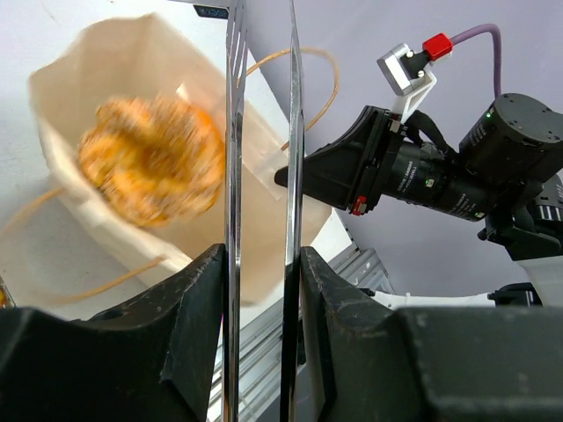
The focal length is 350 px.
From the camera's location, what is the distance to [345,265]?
2.792 ft

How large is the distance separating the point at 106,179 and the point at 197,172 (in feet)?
0.270

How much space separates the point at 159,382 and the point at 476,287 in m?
0.881

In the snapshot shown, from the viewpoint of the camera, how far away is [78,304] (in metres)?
0.473

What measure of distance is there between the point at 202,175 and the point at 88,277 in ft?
0.976

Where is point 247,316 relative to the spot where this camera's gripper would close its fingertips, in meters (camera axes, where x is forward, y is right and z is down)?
(0.483, -0.045, 0.171)

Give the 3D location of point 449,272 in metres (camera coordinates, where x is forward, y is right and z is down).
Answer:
(0.814, 0.413, 0.137)

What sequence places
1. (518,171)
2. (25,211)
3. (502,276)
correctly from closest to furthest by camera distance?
(518,171) → (25,211) → (502,276)

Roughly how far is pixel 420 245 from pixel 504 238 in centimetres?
53.0

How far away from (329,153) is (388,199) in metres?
0.558

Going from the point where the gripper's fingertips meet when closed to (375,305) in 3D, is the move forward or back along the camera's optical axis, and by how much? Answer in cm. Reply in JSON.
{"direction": "back", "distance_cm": 6.6}

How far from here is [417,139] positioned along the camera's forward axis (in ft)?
1.055

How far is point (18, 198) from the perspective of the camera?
46.9cm

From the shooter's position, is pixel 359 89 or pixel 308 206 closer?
pixel 308 206

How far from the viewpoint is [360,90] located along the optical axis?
80.2 cm

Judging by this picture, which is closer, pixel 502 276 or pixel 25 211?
pixel 25 211

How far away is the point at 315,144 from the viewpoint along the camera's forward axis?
3.039 feet

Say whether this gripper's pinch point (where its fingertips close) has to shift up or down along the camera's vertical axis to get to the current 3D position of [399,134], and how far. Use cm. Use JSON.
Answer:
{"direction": "up", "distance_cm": 8.6}

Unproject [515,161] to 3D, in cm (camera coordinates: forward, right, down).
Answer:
(28.1, 19.8, -4.4)

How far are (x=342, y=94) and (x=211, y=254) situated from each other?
2.592 feet

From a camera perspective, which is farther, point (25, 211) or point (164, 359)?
point (25, 211)

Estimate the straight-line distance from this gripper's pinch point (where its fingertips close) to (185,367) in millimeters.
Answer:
74

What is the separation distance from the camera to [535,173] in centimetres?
29.5

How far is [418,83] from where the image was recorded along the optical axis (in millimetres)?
302

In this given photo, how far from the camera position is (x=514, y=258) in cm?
34.6

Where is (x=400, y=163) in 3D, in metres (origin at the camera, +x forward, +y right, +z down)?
(0.314, 0.115, -0.047)

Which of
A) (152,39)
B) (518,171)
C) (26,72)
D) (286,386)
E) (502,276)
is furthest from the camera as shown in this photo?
(502,276)
